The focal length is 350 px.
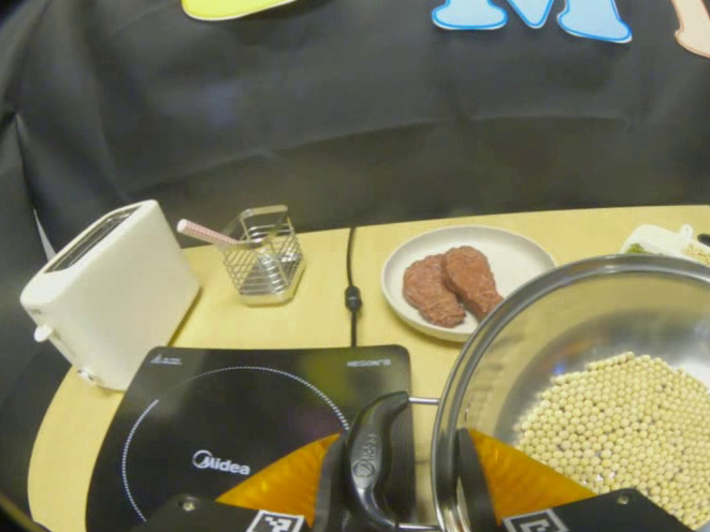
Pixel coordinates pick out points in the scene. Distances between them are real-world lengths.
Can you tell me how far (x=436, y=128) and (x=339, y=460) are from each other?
1.842 feet

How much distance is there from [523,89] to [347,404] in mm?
588

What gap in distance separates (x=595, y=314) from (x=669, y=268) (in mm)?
73

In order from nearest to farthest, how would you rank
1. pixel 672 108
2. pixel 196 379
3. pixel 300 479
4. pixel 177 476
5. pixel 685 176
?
pixel 300 479
pixel 177 476
pixel 196 379
pixel 672 108
pixel 685 176

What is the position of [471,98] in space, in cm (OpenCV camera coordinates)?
(18.2, -32.2, 48.6)

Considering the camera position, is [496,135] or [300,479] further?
[496,135]

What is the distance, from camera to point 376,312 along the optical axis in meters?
0.42

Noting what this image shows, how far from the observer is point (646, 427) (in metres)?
0.14

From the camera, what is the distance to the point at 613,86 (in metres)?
0.42

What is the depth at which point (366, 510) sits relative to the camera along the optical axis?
0.10m

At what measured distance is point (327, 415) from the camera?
240 millimetres

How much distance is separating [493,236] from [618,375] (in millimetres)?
321

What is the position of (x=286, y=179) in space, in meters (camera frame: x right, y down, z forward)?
(-0.129, -0.177, 0.602)

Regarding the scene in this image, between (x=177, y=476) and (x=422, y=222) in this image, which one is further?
(x=422, y=222)

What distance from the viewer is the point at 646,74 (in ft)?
1.24

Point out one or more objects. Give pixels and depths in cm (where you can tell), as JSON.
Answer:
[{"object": "cable", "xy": [351, 290]}, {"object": "steel pot", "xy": [634, 326], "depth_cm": 18.8}, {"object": "white toaster", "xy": [114, 289], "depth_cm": 33.3}, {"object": "wire basket", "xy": [264, 254]}, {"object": "black induction cooktop", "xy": [227, 422], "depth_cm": 24.5}]

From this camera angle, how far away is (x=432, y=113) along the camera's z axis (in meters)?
0.51

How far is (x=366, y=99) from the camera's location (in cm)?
50.3
